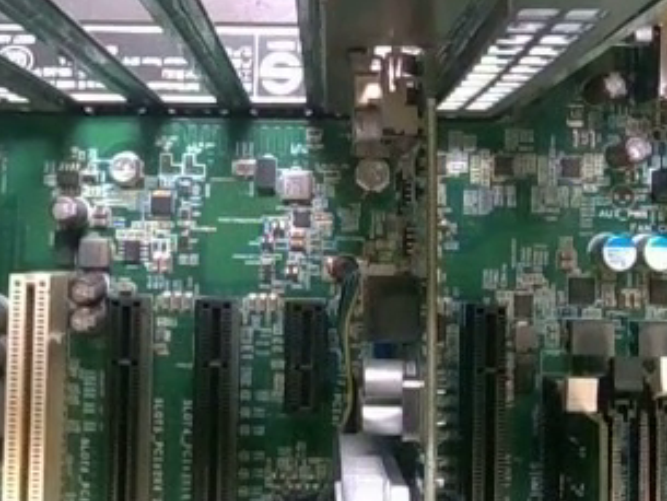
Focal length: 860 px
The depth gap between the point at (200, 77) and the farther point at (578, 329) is 1.4 inches.
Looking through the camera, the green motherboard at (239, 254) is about 8.1 inches away.
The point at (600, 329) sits 8.0 inches from the camera.
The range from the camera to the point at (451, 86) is 6.1 inches.
